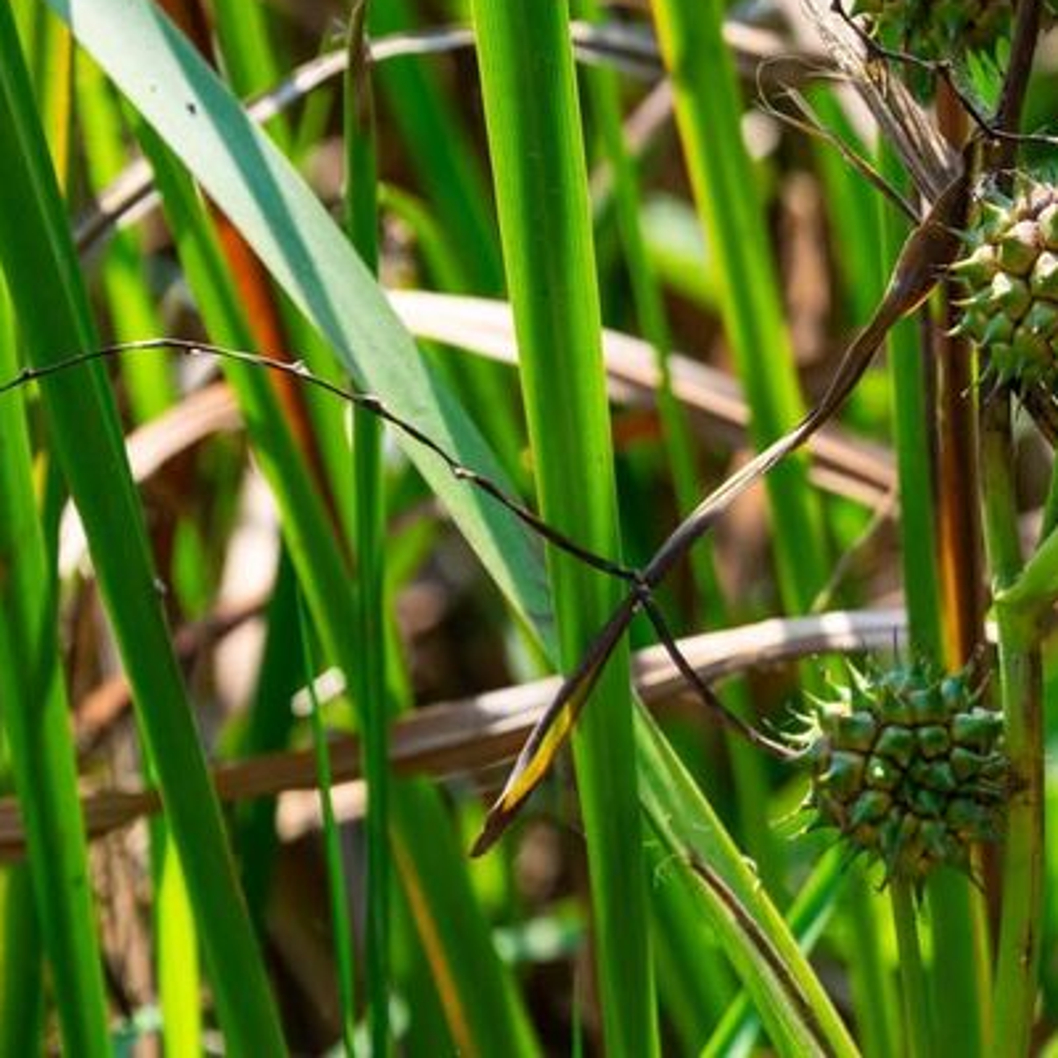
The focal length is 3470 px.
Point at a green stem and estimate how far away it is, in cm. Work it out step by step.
Pixel: (911, 972)
Opposite edges: (900, 879), (919, 1056)
Size in pixels = √((919 − 900)² + (1056 − 879)²) = 178 px
Real size ≈ 1.6 cm
Distance = focal length × real size ÷ size in pixels = 3470 × 1.6 ÷ 178 = 31.2 cm
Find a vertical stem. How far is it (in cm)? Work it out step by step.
Pixel: (1022, 837)
Opposite edges: (1017, 1054), (1027, 609)
Size in pixels = √((1027 − 1017)² + (1054 − 609)²) = 445 px
Real size ≈ 3.9 cm
Distance = focal length × real size ÷ size in pixels = 3470 × 3.9 ÷ 445 = 30.4 cm
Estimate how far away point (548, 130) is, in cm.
31.4
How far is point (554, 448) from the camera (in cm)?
32.4
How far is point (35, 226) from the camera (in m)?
0.321
